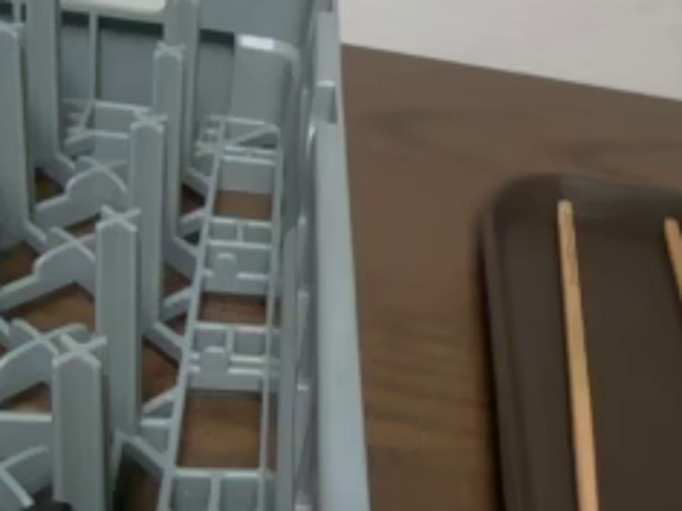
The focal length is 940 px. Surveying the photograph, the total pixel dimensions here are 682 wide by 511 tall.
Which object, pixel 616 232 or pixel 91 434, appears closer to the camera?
pixel 91 434

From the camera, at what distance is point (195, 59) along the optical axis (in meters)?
0.436

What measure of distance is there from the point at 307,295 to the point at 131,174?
0.365ft

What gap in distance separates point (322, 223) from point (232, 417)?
10.7 cm

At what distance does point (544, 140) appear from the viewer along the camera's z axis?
0.533 m

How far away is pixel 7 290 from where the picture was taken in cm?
35.0

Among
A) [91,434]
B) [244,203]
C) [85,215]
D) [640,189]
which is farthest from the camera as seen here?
[640,189]

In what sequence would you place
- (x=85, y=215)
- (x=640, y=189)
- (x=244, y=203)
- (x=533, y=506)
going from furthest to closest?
(x=640, y=189)
(x=244, y=203)
(x=85, y=215)
(x=533, y=506)

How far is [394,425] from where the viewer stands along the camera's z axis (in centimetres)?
33.4

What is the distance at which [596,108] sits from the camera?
57.8 centimetres

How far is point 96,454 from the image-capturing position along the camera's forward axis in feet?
0.749

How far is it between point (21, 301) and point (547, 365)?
19.3 centimetres

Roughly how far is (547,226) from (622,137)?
0.132 m

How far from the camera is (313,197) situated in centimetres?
27.1

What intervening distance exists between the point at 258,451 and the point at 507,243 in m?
0.171

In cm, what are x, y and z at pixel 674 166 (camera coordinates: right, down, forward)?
(19.6, -5.3, 52.9)

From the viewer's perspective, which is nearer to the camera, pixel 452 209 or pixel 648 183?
pixel 452 209

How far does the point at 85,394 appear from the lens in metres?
0.217

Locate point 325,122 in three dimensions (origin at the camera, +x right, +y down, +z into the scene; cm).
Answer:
(-0.4, -4.2, 29.9)

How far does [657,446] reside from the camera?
336 millimetres

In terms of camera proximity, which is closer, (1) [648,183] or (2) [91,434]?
(2) [91,434]

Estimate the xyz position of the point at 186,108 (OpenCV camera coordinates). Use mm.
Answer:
(-63, -63, 414)

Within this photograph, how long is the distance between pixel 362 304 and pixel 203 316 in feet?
0.209
